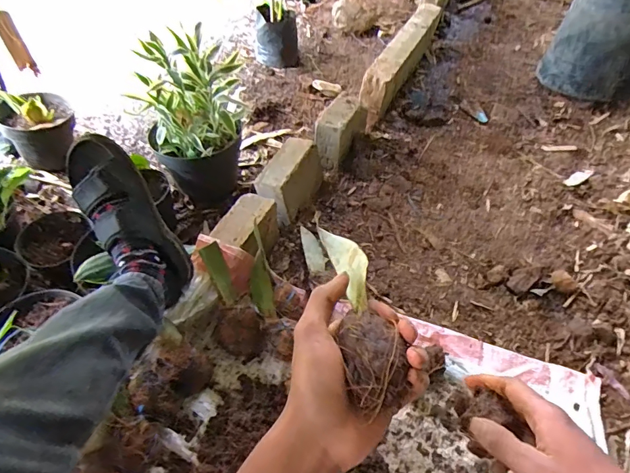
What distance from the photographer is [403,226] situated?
103.4 centimetres

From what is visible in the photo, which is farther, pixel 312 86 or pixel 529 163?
pixel 312 86

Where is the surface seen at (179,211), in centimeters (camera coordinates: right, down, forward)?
(-34.9, -6.4, 106.1)

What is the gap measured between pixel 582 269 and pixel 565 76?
2.486ft

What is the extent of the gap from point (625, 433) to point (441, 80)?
3.894ft

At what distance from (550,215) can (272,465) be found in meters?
1.041

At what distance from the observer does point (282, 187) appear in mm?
932

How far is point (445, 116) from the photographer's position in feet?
4.413

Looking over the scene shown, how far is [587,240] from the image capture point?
3.234ft

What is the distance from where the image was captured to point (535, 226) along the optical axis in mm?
1040

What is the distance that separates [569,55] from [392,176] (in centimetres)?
74.1

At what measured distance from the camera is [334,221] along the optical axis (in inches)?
40.47

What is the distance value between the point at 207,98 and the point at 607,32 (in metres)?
1.192

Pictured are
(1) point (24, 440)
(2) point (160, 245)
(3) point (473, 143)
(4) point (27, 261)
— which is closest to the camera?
(1) point (24, 440)

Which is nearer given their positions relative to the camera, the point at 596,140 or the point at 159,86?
the point at 159,86

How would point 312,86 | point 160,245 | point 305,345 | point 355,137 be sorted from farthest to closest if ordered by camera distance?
point 312,86 > point 355,137 > point 160,245 > point 305,345

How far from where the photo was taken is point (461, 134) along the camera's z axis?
4.253 feet

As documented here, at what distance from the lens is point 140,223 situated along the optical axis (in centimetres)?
64.0

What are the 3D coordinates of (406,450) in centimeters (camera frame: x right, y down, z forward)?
(15.0, 35.3, 68.2)

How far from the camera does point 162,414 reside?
0.646m

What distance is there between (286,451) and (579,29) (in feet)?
5.037

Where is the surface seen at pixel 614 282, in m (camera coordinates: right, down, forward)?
(0.641, 0.100, 0.899)

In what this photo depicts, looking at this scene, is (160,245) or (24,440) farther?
(160,245)
